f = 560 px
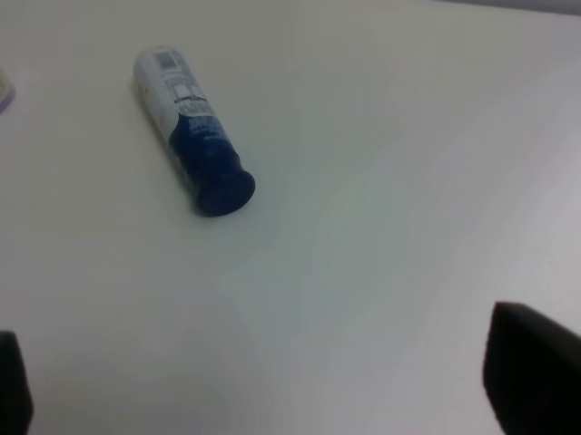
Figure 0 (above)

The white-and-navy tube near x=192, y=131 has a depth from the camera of 17.6 inches.
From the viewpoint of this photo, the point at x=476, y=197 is 18.2 inches away.
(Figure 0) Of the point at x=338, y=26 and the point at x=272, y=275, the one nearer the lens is the point at x=272, y=275.
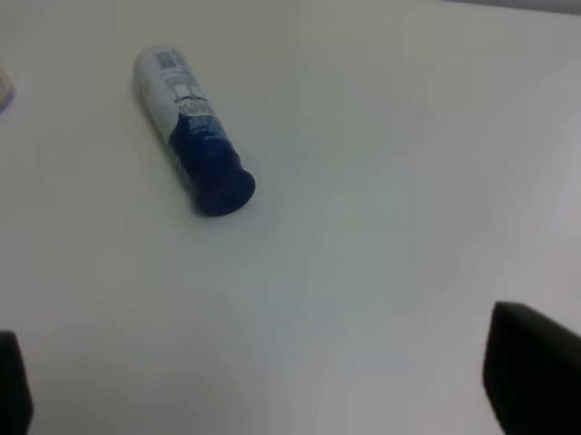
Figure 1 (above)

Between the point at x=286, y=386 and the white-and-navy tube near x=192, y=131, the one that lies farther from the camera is the white-and-navy tube near x=192, y=131.
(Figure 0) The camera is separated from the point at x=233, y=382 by 15.0 inches.
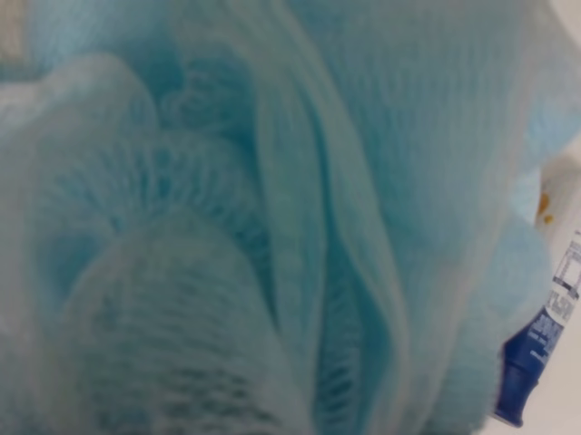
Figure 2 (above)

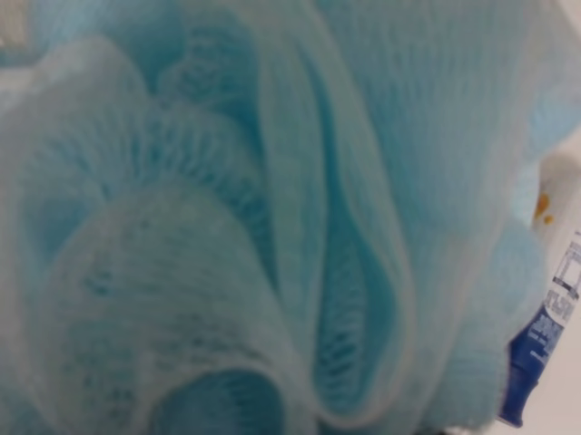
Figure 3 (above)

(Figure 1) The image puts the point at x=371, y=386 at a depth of 14.8 inches.
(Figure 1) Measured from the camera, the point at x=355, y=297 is 16.3 inches away.
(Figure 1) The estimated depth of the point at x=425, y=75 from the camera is 21.5 inches.
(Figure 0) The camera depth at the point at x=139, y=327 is 15.9 inches.
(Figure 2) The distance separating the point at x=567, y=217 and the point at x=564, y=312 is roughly 2.5 inches.
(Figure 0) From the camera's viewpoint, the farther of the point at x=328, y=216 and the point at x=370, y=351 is the point at x=328, y=216.
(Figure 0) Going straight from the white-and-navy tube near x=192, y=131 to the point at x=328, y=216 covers 5.1 inches.
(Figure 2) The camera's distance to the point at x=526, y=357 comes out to 13.8 inches.
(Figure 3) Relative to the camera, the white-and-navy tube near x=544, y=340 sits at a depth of 13.9 inches.
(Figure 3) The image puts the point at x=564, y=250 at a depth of 14.3 inches.
